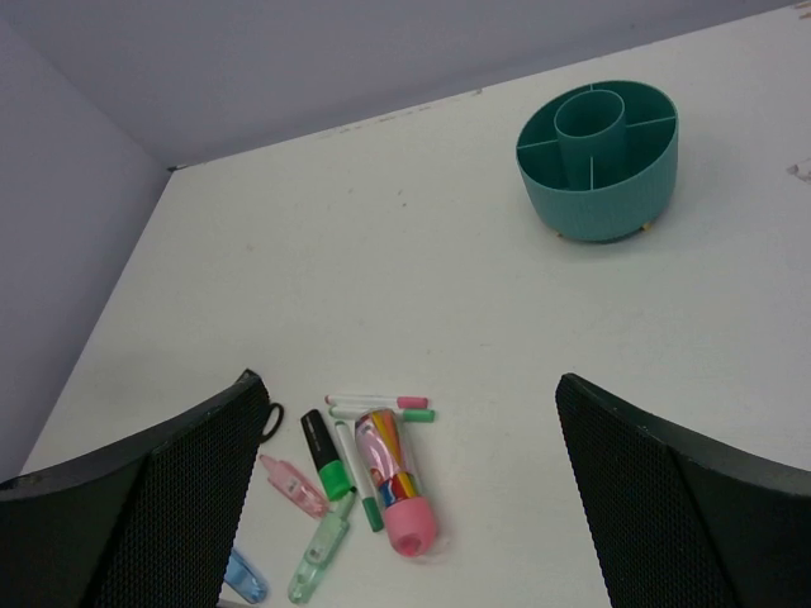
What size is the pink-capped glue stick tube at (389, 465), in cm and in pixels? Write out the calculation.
True size ≈ 13.1 cm
Opposite edges: (371, 412), (420, 554)
Size in the image = √((420 − 371)² + (554 − 412)²) = 150 px
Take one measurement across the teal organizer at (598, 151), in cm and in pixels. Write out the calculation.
True size ≈ 14.5 cm
Opposite edges: (518, 161), (677, 161)
Size in the image = 677 − 518 = 159 px
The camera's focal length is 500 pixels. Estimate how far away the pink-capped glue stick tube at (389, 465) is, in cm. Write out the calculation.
Distance from the camera = focal length × true size ÷ size in the image = 500 × 13.1 ÷ 150 = 43.7 cm
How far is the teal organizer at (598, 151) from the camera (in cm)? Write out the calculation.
Distance from the camera = focal length × true size ÷ size in the image = 500 × 14.5 ÷ 159 = 45.6 cm
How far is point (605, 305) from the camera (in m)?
0.486
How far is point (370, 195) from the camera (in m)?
0.716
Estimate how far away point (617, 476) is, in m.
0.103
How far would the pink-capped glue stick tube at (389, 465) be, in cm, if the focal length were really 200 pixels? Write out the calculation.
Distance from the camera = focal length × true size ÷ size in the image = 200 × 13.1 ÷ 150 = 17.5 cm
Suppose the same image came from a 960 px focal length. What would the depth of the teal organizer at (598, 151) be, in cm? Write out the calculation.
Distance from the camera = focal length × true size ÷ size in the image = 960 × 14.5 ÷ 159 = 87.5 cm
